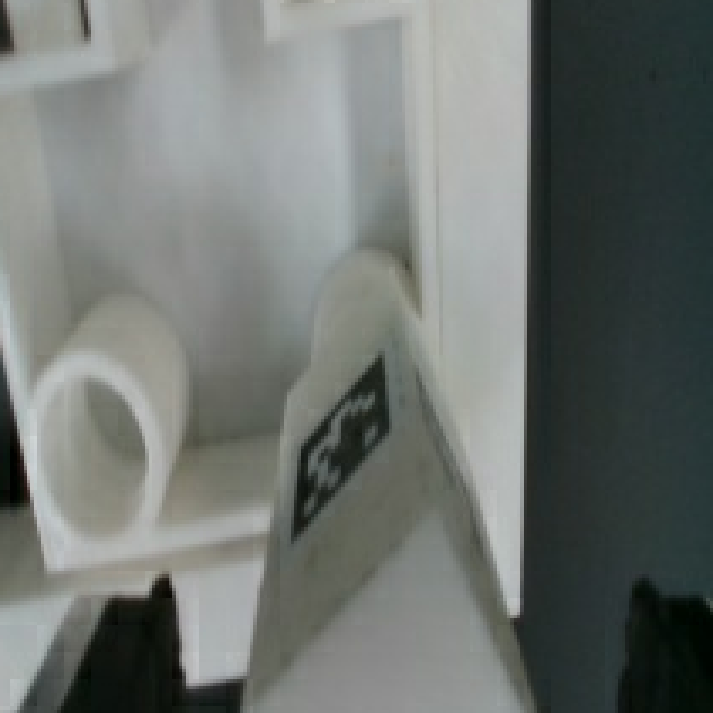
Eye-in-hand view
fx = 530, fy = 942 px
At what distance from the camera does the tagged post near (349,468) appear?
Answer: I'd say 3.5 inches.
Determine the distance from the point at (481,146) to the tagged post near (349,468).
Answer: roughly 2.2 inches
camera to the point at (481,146) distance pls
Answer: 4.6 inches.
In terms of distance from the camera, does the point at (339,11) exceed the point at (5,478)? Return a boolean.
Answer: False
please estimate depth for the point at (532,386)
Answer: Approximately 6.4 inches.
How far is the point at (542,265) from me, looking through this camera?
Answer: About 6.1 inches.
Please compute the straight-line distance between the point at (106,454) and the point at (532,386).
Answer: It comes to 4.9 inches.
